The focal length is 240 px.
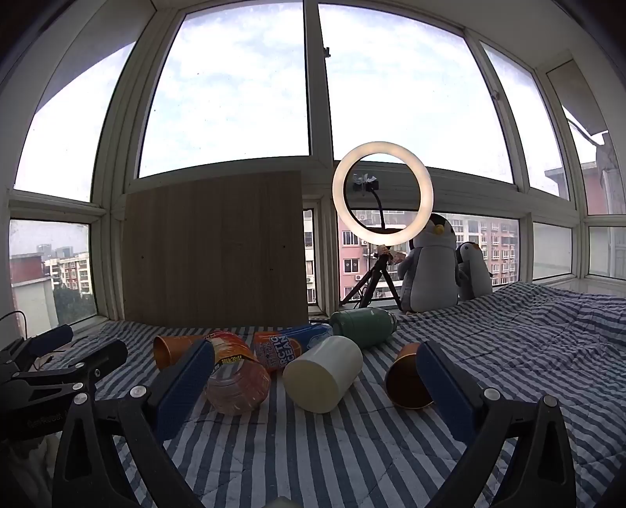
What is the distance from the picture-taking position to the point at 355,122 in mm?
658

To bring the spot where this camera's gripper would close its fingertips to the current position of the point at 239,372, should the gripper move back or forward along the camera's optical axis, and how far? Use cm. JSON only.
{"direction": "forward", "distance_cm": 11.0}

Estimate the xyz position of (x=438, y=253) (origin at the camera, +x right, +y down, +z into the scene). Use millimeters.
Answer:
(343, -48, 603)

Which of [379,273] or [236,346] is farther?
[379,273]

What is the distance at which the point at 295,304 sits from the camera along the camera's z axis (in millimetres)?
579

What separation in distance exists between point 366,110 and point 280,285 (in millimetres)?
624

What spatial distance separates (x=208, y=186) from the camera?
0.574 meters

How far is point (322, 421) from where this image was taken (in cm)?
22.9

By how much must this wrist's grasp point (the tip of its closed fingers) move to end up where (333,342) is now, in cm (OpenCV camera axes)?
(2.5, 5.4, 16.9)

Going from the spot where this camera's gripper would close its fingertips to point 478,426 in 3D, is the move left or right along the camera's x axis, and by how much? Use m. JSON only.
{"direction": "right", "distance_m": 0.051}

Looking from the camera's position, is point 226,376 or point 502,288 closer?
point 226,376

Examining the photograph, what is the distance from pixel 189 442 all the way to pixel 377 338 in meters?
0.348

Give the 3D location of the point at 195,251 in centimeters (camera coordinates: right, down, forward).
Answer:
(-30.3, -5.1, 56.6)

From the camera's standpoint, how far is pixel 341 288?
0.703 metres

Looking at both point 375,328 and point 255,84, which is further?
point 255,84

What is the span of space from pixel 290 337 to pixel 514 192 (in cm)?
99.8

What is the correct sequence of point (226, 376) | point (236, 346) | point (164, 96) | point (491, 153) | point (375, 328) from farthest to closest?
point (491, 153)
point (164, 96)
point (375, 328)
point (236, 346)
point (226, 376)

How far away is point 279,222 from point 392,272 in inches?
13.25

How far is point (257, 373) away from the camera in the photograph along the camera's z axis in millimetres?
255

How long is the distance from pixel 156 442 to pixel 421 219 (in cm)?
55.6

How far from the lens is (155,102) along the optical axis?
56.8 centimetres

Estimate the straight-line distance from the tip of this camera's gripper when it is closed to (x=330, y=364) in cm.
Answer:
13.6

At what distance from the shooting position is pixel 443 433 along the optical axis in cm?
17.8

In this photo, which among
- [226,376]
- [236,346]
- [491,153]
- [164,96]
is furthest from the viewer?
[491,153]

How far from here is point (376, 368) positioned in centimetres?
33.9

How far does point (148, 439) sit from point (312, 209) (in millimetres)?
665

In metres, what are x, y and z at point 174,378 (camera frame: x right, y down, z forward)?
(-0.051, 0.039, 0.071)
